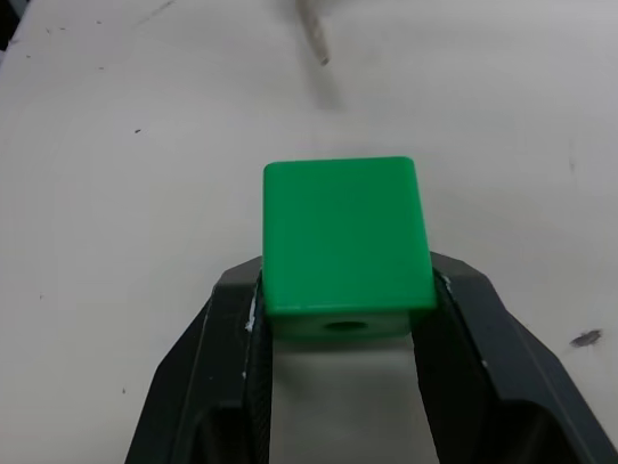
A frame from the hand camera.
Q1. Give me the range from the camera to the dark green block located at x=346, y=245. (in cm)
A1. 7.5 cm

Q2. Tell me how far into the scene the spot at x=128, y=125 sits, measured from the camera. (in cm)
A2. 12.6 cm

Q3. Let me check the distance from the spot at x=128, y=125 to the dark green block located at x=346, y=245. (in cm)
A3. 8.3 cm

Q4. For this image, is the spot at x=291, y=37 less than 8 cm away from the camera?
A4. no

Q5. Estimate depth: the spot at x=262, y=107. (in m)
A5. 0.127 m

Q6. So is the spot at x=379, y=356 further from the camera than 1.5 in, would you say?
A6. yes

